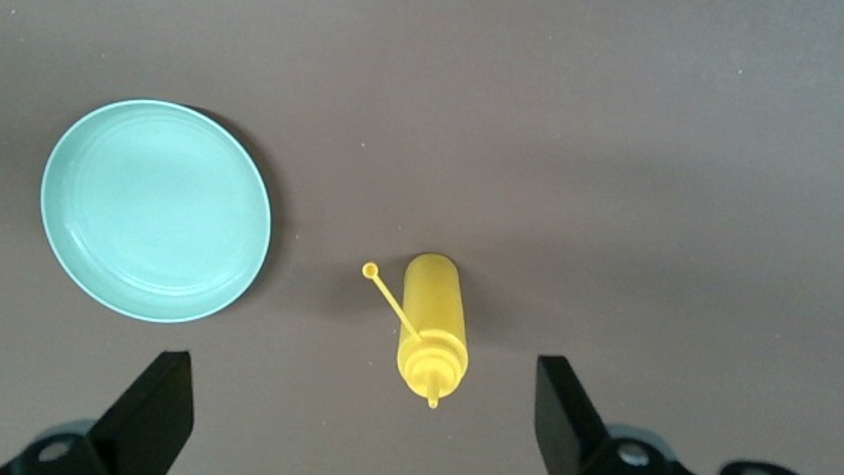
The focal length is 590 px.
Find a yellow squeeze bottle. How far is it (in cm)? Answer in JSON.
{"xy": [431, 349], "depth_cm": 38.3}
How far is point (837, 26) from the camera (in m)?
0.463
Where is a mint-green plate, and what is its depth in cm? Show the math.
Pixel: (152, 198)
Edge pixels: (41, 210), (269, 210)
Span in the image = 269 - 41 = 228 px
Physical span: about 19.7 cm
Depth = focal length * physical span / span in the image = 590 * 19.7 / 228 = 51.0 cm
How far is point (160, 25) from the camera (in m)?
0.487
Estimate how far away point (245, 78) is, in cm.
49.3
